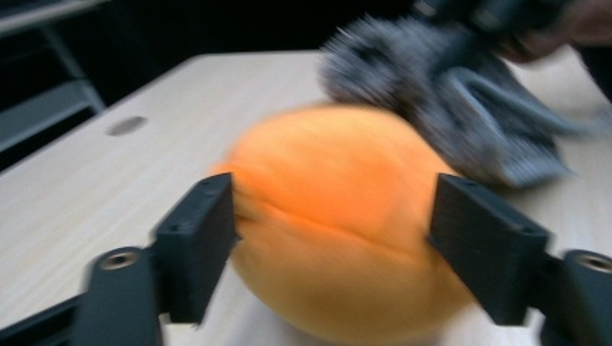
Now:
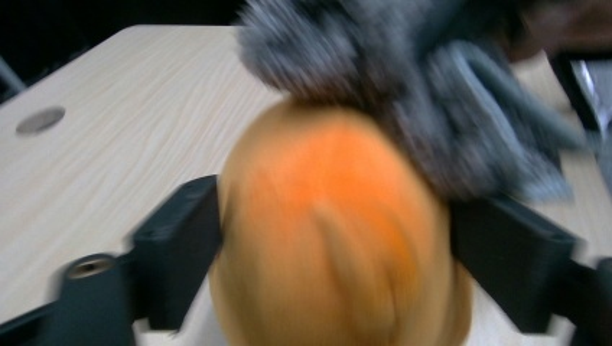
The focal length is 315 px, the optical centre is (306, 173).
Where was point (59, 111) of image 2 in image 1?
[141, 119]
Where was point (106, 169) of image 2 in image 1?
[172, 160]
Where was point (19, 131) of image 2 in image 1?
[107, 133]
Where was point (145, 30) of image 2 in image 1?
[210, 59]
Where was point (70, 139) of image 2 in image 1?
[145, 139]
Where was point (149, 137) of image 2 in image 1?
[208, 137]
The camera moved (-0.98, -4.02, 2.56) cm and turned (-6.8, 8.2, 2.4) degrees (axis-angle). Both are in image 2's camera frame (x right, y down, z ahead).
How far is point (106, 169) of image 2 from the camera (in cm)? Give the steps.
Same point in image 1: (172, 160)
Lens distortion: small
Without the rotation = (172, 160) rotated by (6.8, -8.2, -2.4) degrees = (112, 127)
Parallax in y = 127 − 169 = -42 px
Pixels from centre = 127 − 173 = -46 px
Depth = (focal length × move down − pixels from centre × move ahead) ÷ parallax = (315 × (-4.02) − (-46) × 2.56) ÷ (-42) = (-1266.3 − (-117.76)) ÷ (-42) = -1148.54 ÷ (-42) = 27.3 cm
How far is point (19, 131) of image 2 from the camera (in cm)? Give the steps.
Same point in image 1: (107, 133)
Lens distortion: small
Without the rotation = (107, 133) rotated by (6.8, -8.2, -2.4) degrees = (29, 98)
Parallax in y = 98 − 131 = -33 px
Pixels from centre = 98 − 173 = -75 px
Depth = (focal length × move down − pixels from centre × move ahead) ÷ parallax = (315 × (-4.02) − (-75) × 2.56) ÷ (-33) = (-1266.3 − (-192)) ÷ (-33) = -1074.3 ÷ (-33) = 32.6 cm
